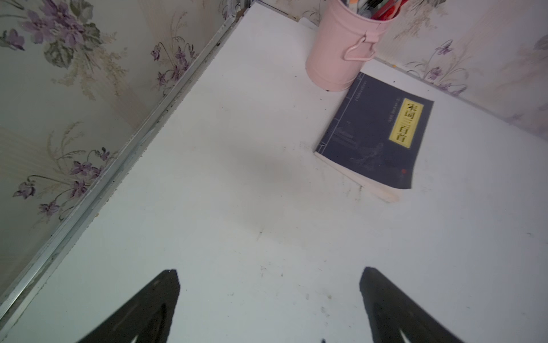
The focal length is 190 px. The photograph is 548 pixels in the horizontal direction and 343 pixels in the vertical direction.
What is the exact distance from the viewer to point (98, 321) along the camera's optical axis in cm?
20.6

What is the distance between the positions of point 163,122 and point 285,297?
11.86 inches

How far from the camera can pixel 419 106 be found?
0.360m

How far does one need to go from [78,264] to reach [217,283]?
162 millimetres

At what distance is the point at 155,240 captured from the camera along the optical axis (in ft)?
0.777

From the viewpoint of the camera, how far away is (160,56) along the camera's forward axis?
0.994ft

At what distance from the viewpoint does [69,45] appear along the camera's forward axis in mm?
198

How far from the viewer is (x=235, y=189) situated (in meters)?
0.269

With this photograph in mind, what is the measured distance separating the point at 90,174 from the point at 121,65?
149 mm

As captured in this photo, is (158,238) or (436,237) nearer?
(158,238)

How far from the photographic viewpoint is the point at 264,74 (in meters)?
0.344

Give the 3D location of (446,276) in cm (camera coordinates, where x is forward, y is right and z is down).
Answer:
(26.3, 24.1, 13.8)

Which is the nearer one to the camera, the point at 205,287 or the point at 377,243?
the point at 205,287

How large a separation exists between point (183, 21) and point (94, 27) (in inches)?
5.57

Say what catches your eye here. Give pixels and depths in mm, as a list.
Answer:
- pink pen cup [341,50]: 282 mm
- dark blue book [373,133]: 314 mm

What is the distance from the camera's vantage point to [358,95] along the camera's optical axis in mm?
344

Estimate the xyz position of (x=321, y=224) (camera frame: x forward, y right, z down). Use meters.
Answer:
(0.266, 0.070, 0.072)

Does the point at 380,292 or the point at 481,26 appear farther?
the point at 481,26
